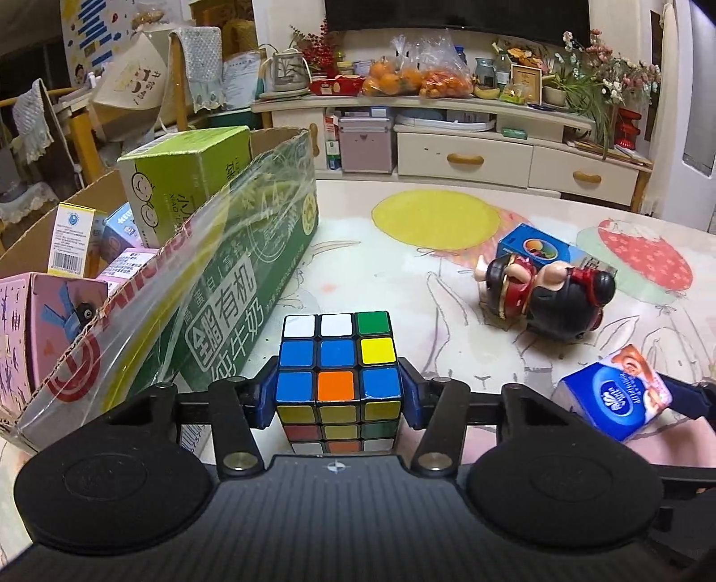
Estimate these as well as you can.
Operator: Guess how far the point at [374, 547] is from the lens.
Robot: 4.5 centimeters.
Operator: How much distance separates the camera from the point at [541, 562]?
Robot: 3.7 centimeters.
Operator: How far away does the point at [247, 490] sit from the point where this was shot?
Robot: 5.6 centimeters.
